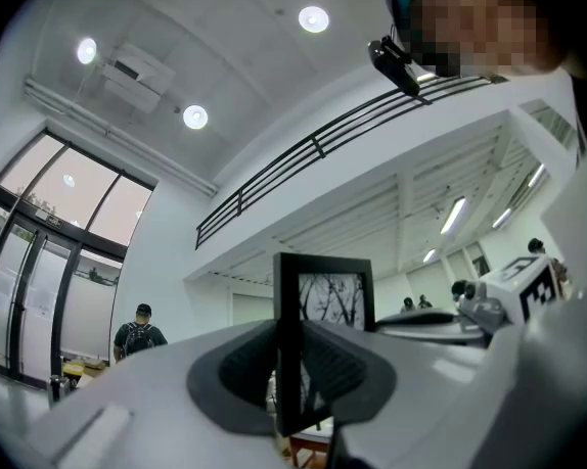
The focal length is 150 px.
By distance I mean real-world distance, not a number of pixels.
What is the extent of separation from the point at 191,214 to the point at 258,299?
9.863ft

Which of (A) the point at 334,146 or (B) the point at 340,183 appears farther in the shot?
(A) the point at 334,146

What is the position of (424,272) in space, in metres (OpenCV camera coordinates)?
(5.033, 1.382, 4.781)

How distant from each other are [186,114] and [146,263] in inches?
120.65

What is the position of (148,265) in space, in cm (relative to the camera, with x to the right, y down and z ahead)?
(-269.1, 54.4, 217.0)

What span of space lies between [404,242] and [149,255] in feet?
17.00

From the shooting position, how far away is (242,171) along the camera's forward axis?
343.9 centimetres

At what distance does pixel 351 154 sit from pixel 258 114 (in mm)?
3131

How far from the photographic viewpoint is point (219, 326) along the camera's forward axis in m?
2.85

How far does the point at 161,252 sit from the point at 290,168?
292.2 centimetres

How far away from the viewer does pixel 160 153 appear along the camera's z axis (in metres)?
2.63

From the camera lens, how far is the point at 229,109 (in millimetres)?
2927

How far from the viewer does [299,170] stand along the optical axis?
199.0 cm

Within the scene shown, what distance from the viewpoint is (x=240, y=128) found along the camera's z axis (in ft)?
11.09

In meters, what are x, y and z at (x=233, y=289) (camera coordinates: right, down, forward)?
(-1.519, 1.403, 3.600)

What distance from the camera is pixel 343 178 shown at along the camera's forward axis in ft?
4.41

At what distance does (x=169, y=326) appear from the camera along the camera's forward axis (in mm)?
2001

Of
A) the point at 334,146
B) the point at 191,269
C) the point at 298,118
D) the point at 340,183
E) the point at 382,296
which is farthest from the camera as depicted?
the point at 382,296

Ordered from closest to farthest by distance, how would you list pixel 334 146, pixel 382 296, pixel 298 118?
pixel 334 146, pixel 298 118, pixel 382 296

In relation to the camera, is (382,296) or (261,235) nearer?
(261,235)

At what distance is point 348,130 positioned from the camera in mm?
1816

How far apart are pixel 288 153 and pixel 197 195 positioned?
9.608 ft

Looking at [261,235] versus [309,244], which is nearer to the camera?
[261,235]
